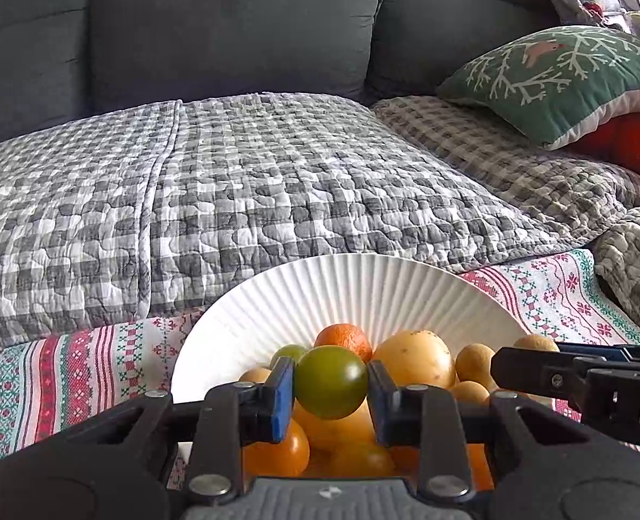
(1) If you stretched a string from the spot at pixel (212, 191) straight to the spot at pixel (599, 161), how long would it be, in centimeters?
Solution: 45.4
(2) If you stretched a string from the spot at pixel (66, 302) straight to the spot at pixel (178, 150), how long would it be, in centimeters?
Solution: 24.6
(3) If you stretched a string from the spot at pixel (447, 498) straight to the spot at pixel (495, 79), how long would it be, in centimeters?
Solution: 59.0
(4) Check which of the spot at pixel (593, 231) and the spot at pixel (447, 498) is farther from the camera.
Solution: spot at pixel (593, 231)
